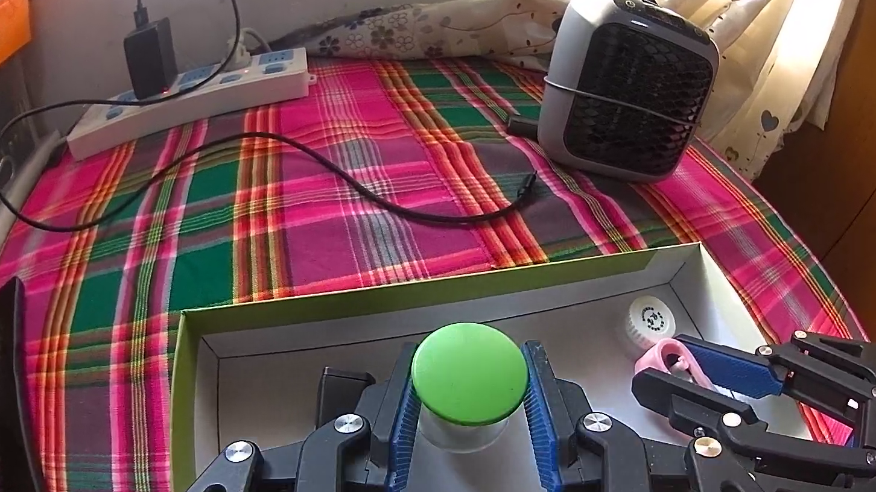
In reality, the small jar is 32 mm wide.
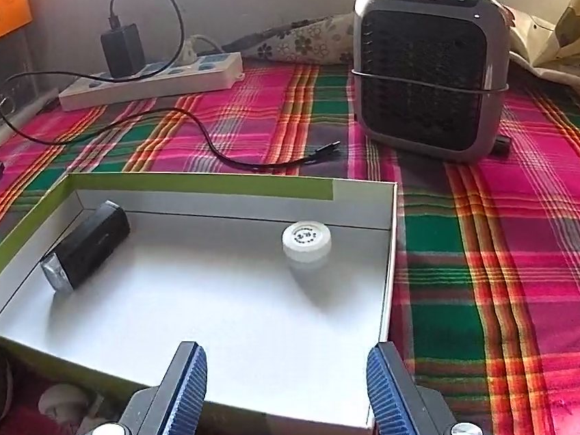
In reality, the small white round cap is 26 mm wide.
